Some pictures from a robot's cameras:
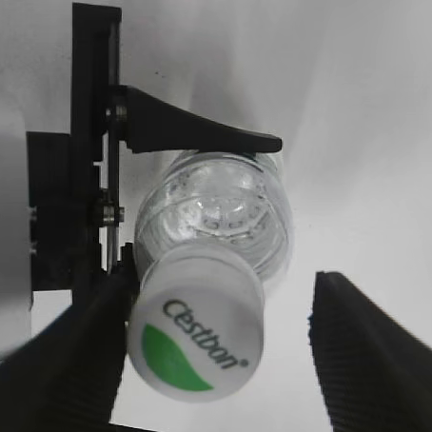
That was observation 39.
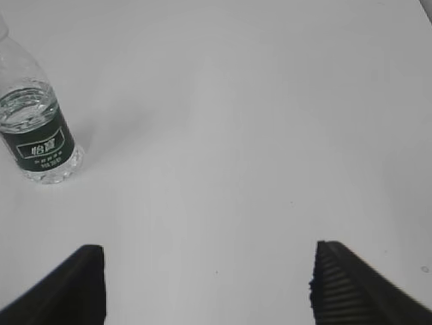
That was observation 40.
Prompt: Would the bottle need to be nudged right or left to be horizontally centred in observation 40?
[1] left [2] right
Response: 2

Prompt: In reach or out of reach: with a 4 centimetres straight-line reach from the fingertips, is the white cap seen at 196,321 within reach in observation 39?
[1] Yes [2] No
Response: 1

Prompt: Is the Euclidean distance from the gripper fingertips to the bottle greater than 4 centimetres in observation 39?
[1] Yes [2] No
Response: 2

